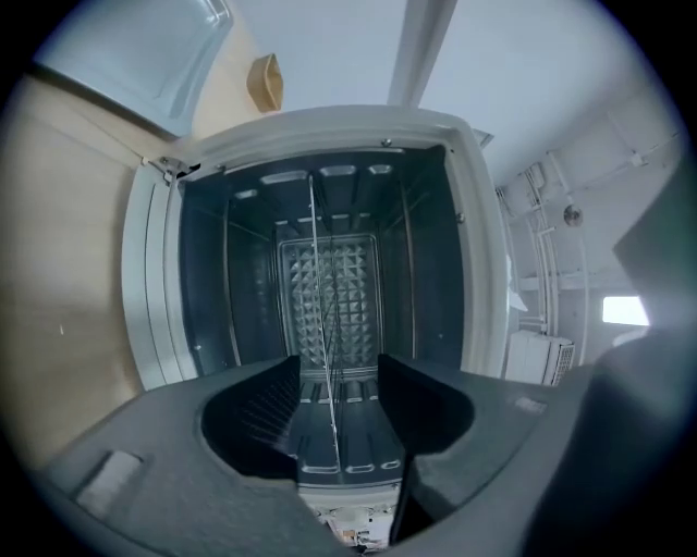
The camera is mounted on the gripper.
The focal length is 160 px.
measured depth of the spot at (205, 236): 0.129 meters
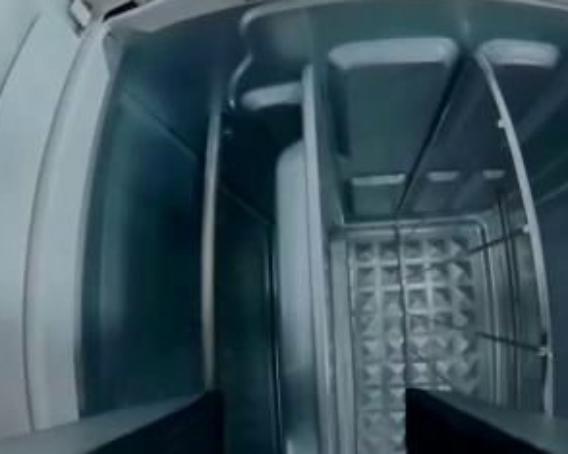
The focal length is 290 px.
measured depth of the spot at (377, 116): 0.119 meters
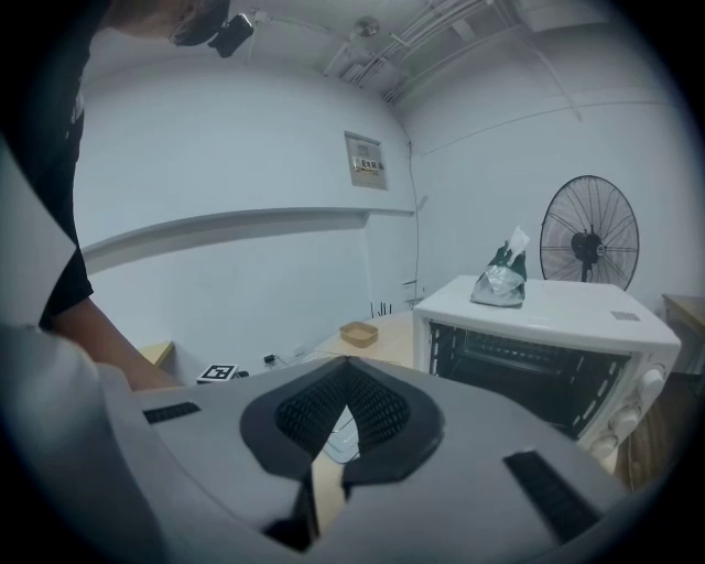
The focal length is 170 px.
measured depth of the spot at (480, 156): 1.085 meters
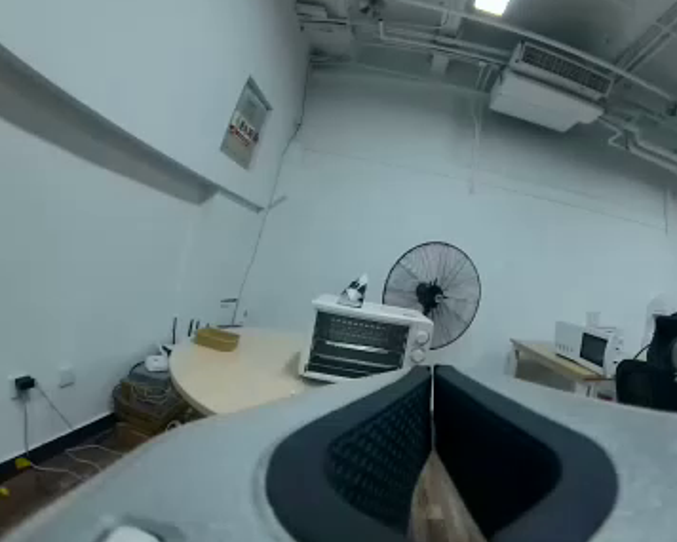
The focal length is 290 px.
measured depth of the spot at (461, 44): 1.785 meters
